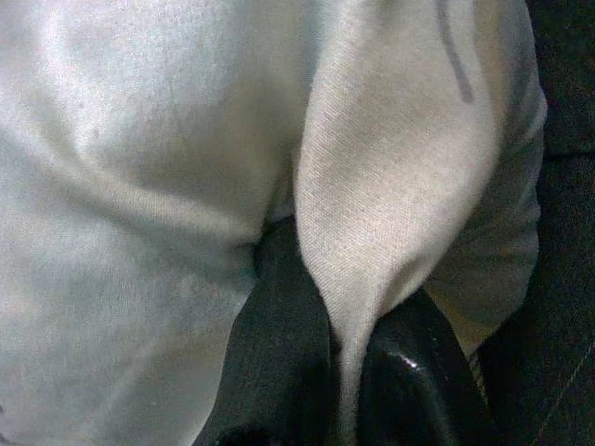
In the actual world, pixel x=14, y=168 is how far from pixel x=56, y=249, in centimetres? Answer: 1.7 centimetres
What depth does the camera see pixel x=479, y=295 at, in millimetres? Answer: 118 millimetres
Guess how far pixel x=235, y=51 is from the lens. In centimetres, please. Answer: 6.0 centimetres
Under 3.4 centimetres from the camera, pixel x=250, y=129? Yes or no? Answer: no
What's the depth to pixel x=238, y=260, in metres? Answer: 0.082 metres
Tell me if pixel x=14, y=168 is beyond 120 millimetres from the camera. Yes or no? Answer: no
